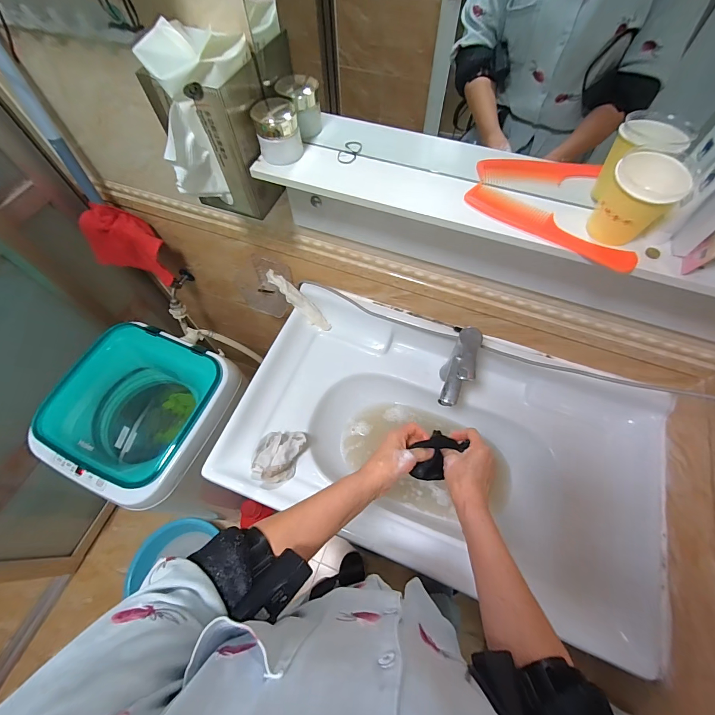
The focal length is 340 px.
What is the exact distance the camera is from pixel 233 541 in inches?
13.53

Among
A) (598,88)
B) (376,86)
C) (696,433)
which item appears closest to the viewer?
(696,433)

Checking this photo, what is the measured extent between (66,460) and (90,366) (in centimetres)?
23.1

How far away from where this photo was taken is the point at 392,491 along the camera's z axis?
0.767 meters

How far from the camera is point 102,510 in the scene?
1.312 m

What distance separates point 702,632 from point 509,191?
667 mm

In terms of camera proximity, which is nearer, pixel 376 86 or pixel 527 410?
pixel 527 410

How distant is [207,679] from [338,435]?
23.83 inches

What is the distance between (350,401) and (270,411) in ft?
0.633

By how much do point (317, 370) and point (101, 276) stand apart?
81.7cm

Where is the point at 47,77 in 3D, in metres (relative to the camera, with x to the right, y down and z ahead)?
(-0.574, -0.519, 0.635)

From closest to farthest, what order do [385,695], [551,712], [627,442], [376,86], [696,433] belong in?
[385,695], [551,712], [696,433], [627,442], [376,86]

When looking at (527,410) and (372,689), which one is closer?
(372,689)

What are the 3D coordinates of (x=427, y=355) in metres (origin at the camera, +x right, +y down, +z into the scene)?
(0.168, -0.005, 0.814)

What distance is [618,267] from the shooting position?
402 mm

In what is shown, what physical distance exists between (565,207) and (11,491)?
1.444 meters

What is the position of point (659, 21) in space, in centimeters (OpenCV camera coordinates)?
(58.7, -65.4, 66.6)

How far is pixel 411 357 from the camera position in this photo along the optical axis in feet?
2.705

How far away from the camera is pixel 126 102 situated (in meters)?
0.604

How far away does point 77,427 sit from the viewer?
35.21 inches

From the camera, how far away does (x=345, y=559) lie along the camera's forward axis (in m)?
1.239

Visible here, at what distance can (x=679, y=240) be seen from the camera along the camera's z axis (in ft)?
1.306

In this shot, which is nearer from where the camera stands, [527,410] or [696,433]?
[696,433]
